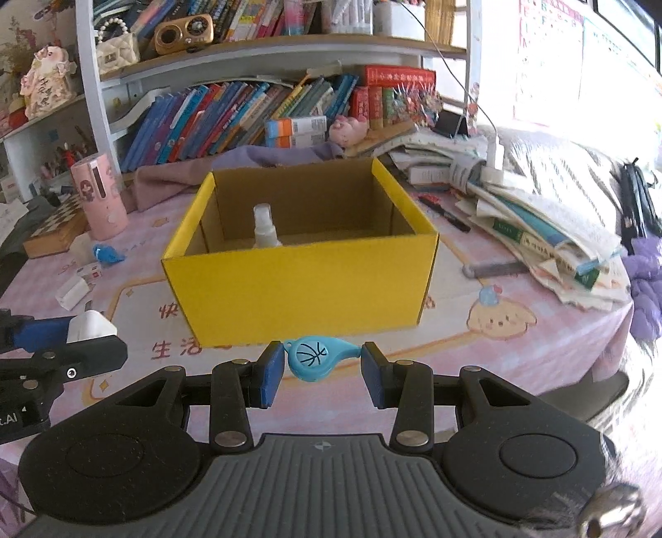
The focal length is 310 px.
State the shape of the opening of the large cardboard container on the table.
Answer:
The opening is roughly rectangular.
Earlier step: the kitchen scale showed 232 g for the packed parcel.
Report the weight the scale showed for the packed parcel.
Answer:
232 g
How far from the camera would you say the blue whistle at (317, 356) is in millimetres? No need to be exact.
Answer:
Its depth is about 137 mm.
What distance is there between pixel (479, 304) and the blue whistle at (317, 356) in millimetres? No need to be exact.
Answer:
Looks like 291 mm.
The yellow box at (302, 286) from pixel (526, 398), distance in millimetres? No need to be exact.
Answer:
I get 211 mm.
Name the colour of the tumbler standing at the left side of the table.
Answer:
The tumbler is pink.
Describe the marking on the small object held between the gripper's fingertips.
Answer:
It has a black line design resembling a basketball.
